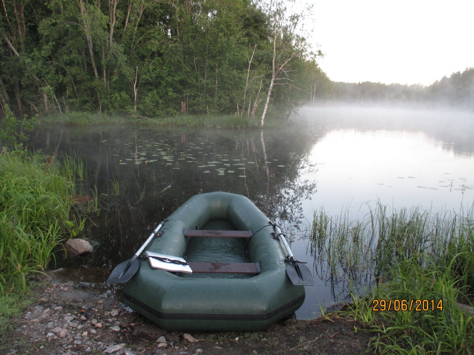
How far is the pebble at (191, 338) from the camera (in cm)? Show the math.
Edge pixels: (183, 333), (197, 342)
Real size ≈ 10.5 cm
Size in the image = √((197 - 183)² + (342 - 333)²) = 17 px
Focal length ≈ 330 px
Depth = focal length · real size / size in the image = 330 · 10.5 / 17 = 203.8 cm
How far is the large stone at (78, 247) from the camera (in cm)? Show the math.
Edge pixels: (65, 246), (92, 246)
Real size ≈ 28.4 cm
Size in the image = 92 - 65 = 27 px
Depth = focal length · real size / size in the image = 330 · 28.4 / 27 = 347.1 cm
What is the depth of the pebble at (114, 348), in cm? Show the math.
Edge pixels: (103, 352), (125, 345)
Real size ≈ 13.8 cm
Size in the image = √((125 - 103)² + (352 - 345)²) = 23 px
Depth = focal length · real size / size in the image = 330 · 13.8 / 23 = 198.0 cm
